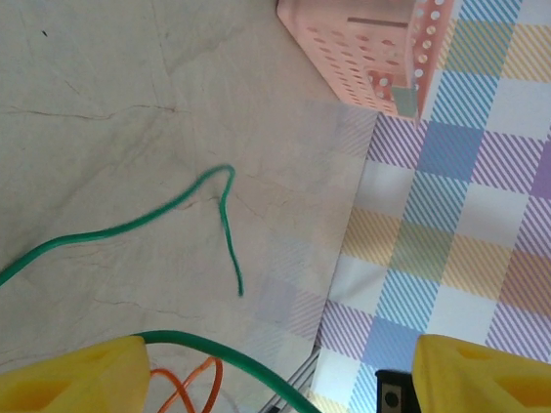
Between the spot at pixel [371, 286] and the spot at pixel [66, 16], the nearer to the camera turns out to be the spot at pixel [66, 16].
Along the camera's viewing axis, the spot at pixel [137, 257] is 17.9 cm out.
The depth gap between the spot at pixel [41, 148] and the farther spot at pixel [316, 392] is 57.9 cm.
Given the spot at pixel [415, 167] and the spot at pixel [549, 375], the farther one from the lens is the spot at pixel [415, 167].
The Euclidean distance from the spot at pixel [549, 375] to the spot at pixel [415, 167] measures 62.9 cm.
